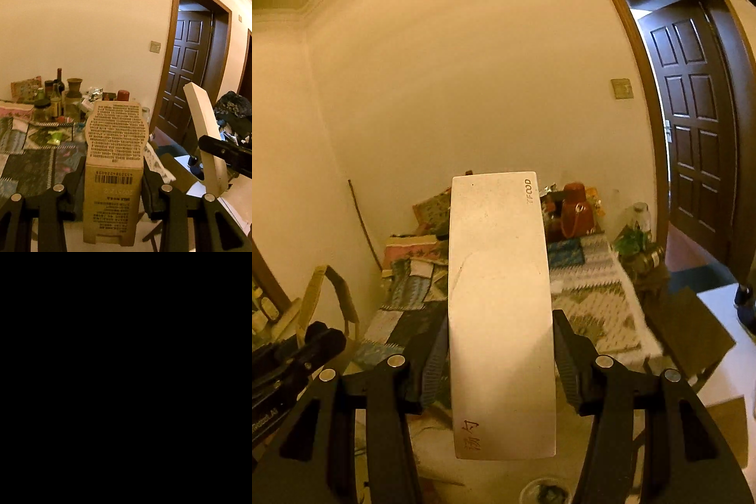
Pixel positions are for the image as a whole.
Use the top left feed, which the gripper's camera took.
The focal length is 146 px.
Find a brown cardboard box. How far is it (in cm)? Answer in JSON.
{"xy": [115, 160], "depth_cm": 10.0}
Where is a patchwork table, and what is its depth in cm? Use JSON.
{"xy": [22, 160], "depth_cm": 48.5}
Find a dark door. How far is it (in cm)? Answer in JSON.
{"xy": [188, 65], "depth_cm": 161.9}
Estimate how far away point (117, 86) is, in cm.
105.9
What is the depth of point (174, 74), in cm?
187.1
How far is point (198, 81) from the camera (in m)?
1.555
